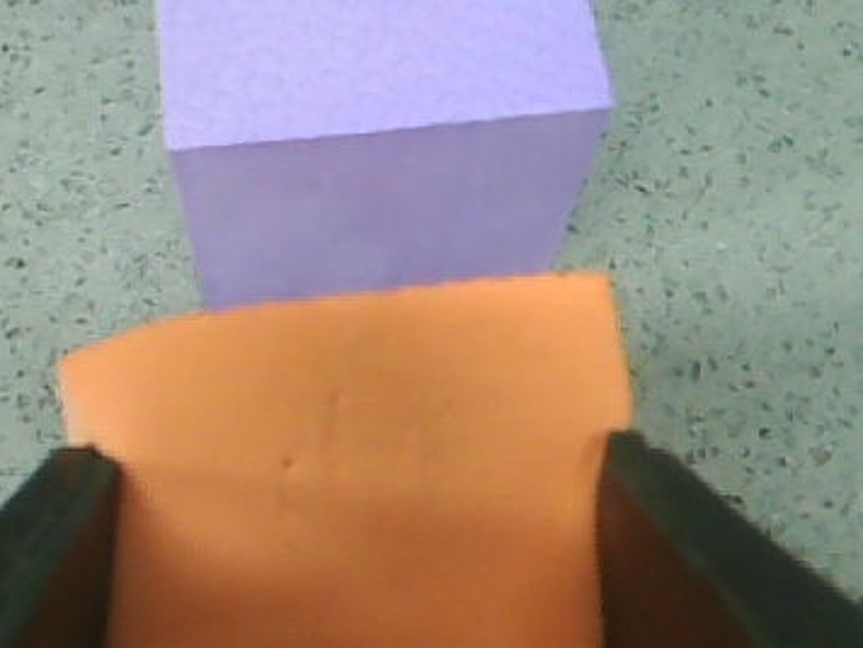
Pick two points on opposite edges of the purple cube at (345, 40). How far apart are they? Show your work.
True size ≈ 6.0 cm
Edges: (161, 56), (594, 20)
Size in the image = sqrt((594 - 161)^2 + (56 - 20)^2) = 434 px
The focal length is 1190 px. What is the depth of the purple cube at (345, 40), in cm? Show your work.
Distance from the camera = focal length * true size / size in the image = 1190 * 6.0 / 434 = 16.5 cm
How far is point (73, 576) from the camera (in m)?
0.098
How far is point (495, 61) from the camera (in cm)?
16.2
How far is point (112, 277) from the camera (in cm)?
21.3
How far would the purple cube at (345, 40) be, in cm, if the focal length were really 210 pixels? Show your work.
Distance from the camera = focal length * true size / size in the image = 210 * 6.0 / 434 = 2.9 cm
